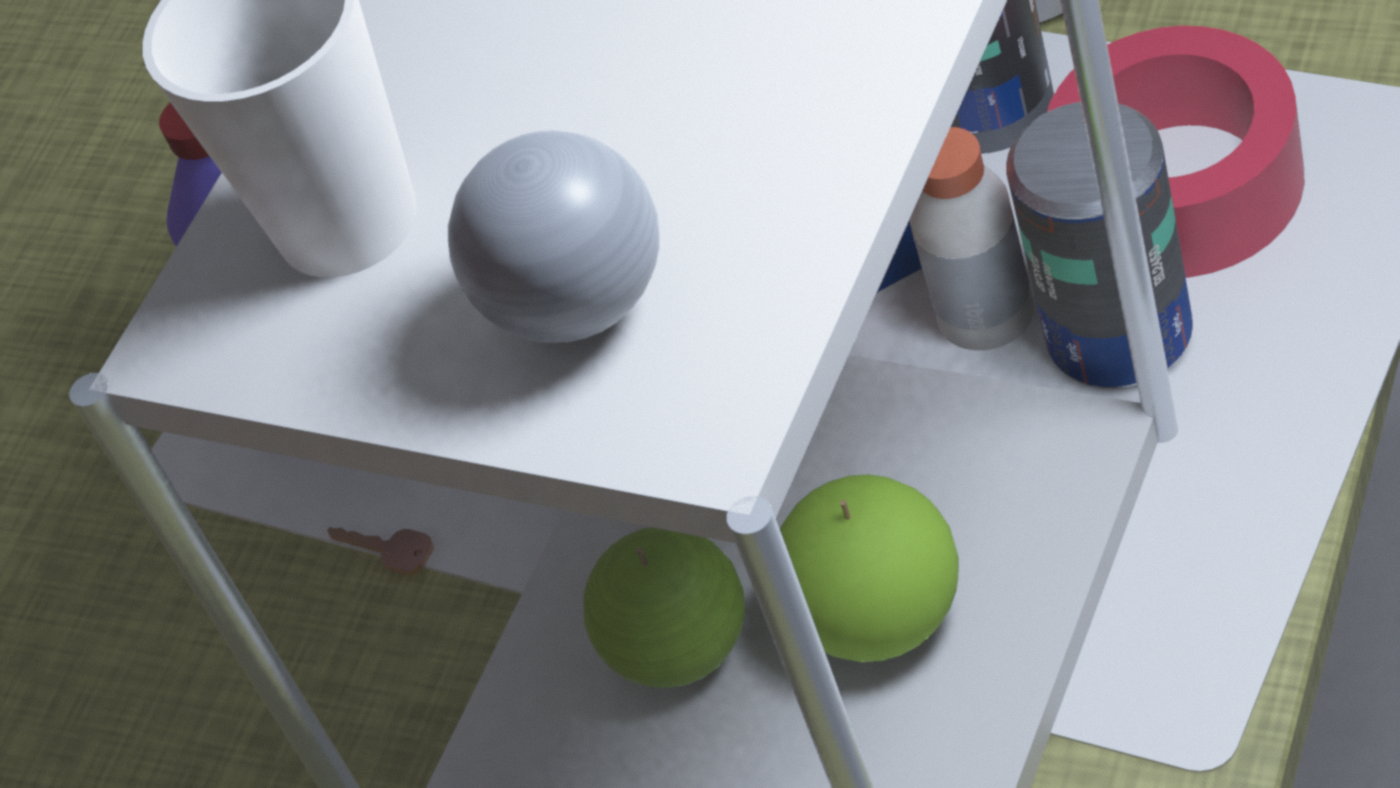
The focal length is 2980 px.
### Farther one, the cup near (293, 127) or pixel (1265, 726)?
pixel (1265, 726)

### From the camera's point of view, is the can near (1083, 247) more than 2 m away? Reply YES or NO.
NO

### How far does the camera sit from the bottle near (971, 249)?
approximately 1.30 m

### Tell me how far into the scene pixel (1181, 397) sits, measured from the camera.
approximately 1.31 m

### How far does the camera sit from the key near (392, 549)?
approximately 1.35 m

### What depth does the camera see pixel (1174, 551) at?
approximately 1.26 m

